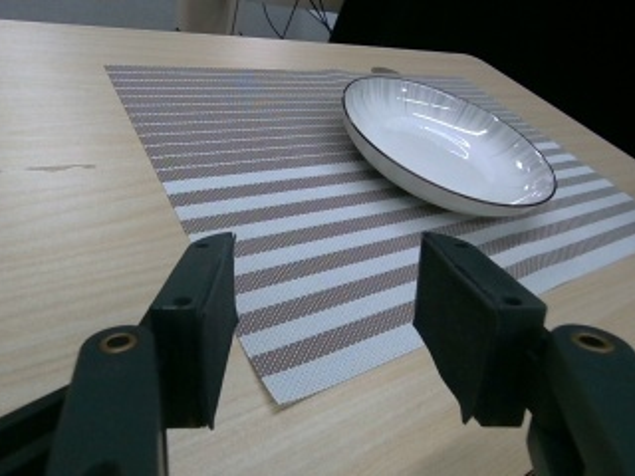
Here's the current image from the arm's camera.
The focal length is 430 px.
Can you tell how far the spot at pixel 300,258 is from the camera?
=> About 24.6 centimetres.
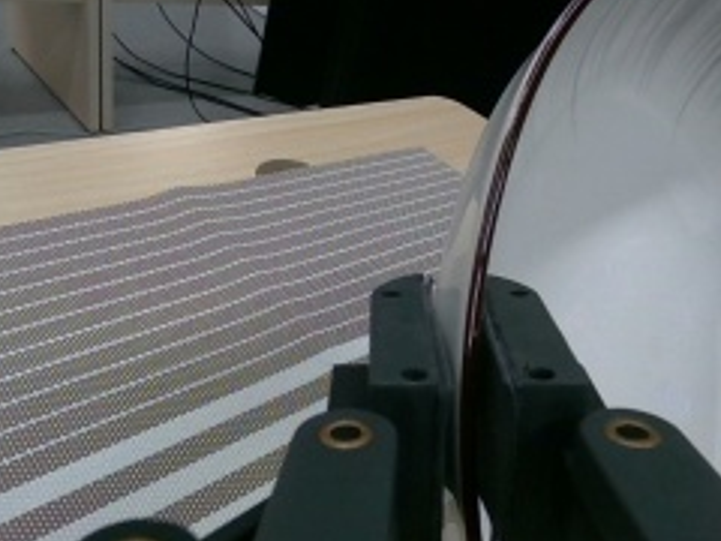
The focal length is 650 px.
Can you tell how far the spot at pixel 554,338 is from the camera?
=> About 8.4 centimetres.
